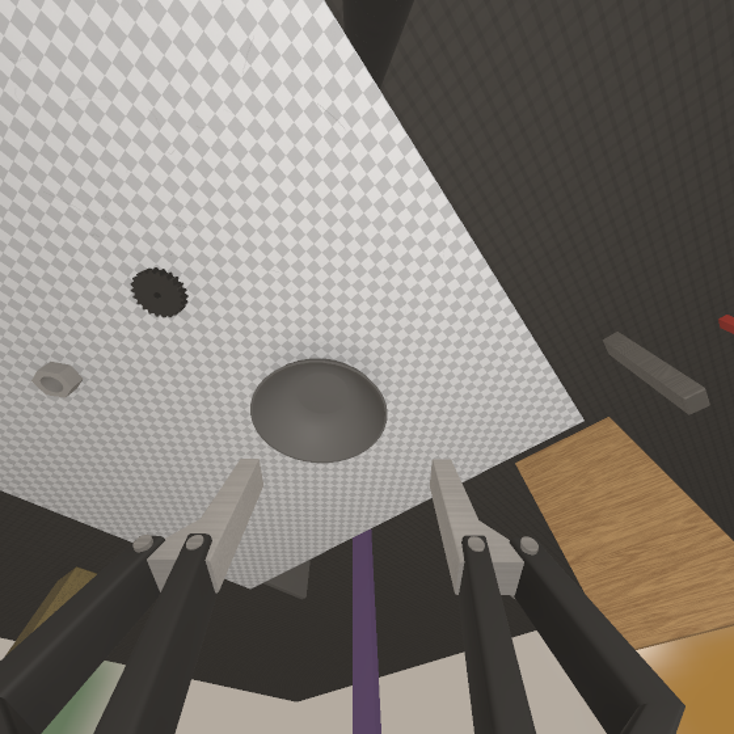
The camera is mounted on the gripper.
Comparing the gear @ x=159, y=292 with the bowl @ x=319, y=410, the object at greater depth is the bowl.
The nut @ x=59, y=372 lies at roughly 39 centimeters from the camera.
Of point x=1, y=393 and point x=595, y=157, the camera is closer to point x=1, y=393.
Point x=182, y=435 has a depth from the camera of 48 centimeters.
